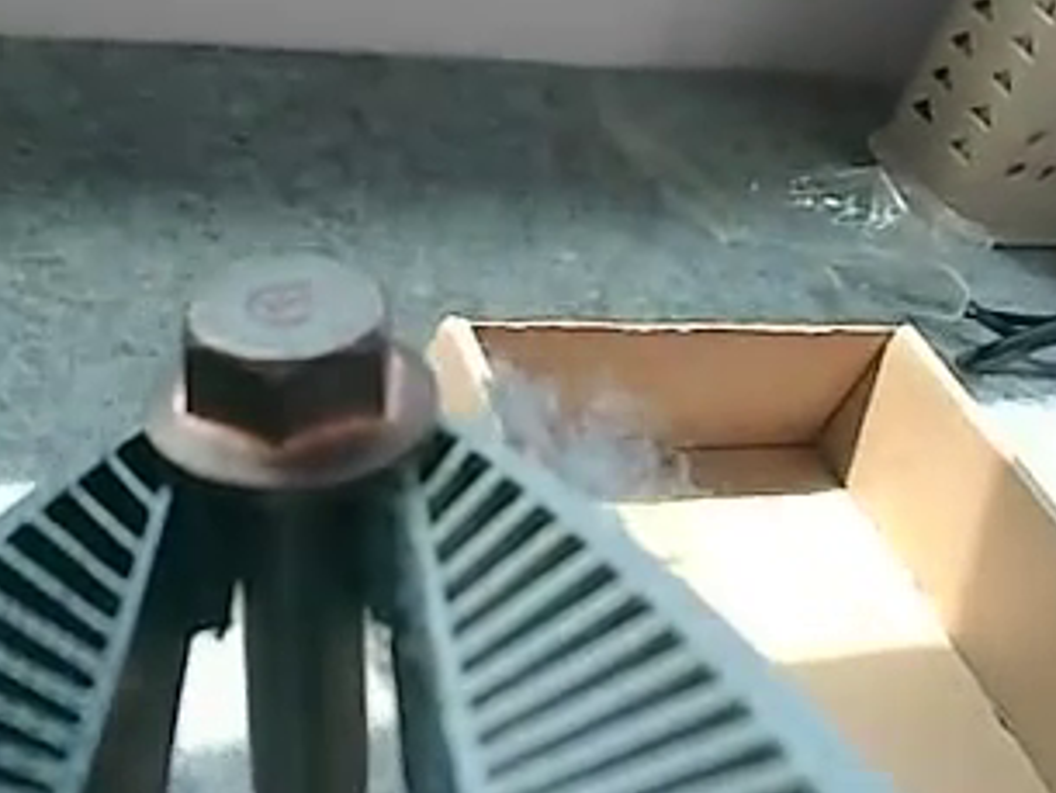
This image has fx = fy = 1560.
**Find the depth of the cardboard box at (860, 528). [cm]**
Around 44.3 cm.

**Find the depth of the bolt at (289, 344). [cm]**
Around 11.2 cm.

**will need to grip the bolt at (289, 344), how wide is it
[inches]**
That'd be about 0.6 in.

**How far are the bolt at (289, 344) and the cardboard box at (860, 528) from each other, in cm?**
Estimated: 37.4 cm.

